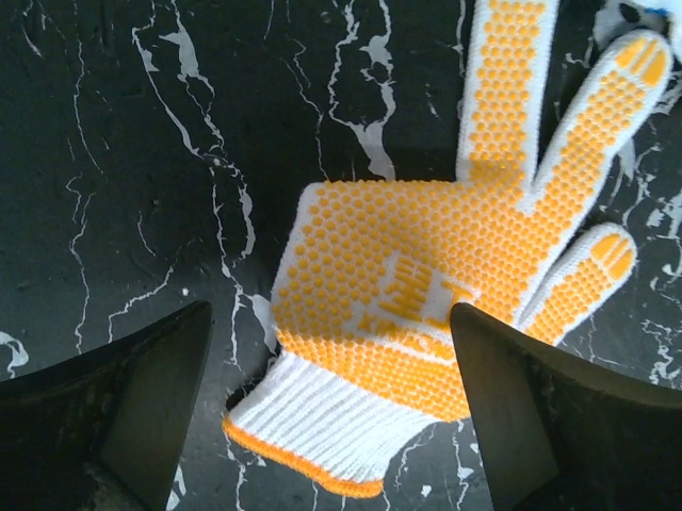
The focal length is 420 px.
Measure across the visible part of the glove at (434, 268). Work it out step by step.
Real span ≈ 21.9 cm
Endpoints: (262, 454), (652, 33)
Apparent span = √((652 − 262)² + (454 − 33)²) = 574 px
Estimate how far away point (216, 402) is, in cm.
17.8
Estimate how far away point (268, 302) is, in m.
0.167
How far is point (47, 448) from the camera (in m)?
0.064
